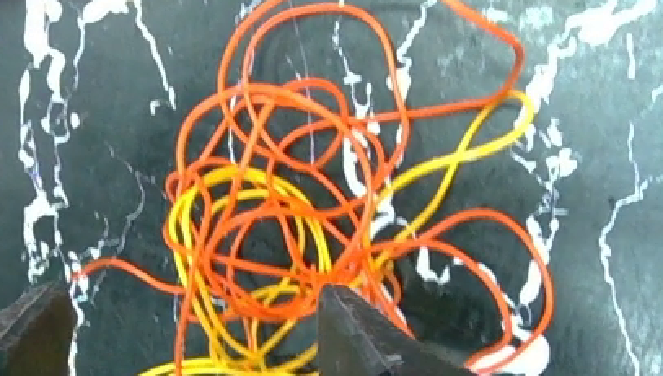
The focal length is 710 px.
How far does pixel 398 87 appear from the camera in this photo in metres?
0.226

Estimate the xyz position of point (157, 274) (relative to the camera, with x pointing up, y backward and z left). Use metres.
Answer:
(-0.032, -0.256, 0.065)

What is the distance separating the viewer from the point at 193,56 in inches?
9.66

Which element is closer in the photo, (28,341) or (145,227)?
(28,341)

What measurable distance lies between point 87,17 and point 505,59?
0.487 feet

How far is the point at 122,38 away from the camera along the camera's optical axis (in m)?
0.253

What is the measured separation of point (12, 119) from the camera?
0.269m

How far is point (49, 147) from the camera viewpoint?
265mm

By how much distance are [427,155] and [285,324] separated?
73mm

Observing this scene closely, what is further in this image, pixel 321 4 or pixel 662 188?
pixel 321 4

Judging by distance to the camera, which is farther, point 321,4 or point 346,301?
point 321,4

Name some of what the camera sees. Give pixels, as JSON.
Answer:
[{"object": "cables", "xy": [298, 228]}]

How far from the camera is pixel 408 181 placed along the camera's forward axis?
0.228 meters

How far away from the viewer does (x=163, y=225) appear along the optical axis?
0.255 meters

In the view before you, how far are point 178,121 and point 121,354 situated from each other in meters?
0.093

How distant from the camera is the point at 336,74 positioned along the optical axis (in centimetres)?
23.2

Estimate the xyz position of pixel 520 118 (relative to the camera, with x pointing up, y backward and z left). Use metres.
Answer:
(0.020, -0.218, -0.054)

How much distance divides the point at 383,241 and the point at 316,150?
37 mm
